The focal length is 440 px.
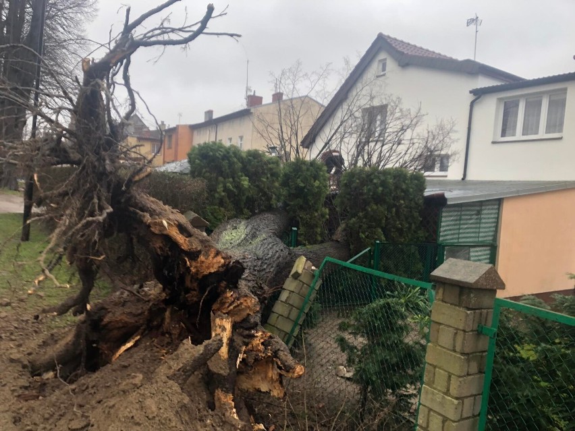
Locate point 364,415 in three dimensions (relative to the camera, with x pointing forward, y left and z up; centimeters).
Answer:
(375, -66, -172)

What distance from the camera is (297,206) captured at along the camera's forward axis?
27.4ft

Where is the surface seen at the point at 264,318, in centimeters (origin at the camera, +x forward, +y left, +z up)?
(573, 31, -135)

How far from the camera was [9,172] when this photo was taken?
4277mm

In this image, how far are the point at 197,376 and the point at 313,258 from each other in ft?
11.6

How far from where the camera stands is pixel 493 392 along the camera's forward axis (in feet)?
9.68

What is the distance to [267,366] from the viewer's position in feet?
12.8

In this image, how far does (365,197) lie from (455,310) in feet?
15.9

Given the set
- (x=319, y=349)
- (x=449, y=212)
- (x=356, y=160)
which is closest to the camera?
(x=319, y=349)

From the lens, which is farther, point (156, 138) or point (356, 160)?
point (356, 160)

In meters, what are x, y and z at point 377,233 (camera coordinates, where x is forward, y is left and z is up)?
(7.47, -1.54, -0.30)

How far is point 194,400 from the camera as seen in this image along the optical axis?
334cm

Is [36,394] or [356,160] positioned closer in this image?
[36,394]

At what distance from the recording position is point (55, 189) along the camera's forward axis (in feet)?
12.3

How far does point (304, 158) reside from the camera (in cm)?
853

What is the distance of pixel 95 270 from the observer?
154 inches

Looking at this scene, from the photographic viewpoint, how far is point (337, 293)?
5766 millimetres

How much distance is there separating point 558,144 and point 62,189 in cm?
1234

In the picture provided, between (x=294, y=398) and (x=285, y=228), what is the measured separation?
163 inches

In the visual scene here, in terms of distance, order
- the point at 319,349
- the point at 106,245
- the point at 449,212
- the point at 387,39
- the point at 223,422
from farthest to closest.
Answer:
the point at 387,39
the point at 449,212
the point at 319,349
the point at 106,245
the point at 223,422

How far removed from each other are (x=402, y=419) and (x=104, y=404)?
90.0 inches

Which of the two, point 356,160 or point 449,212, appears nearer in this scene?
point 449,212

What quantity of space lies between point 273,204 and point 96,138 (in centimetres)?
513
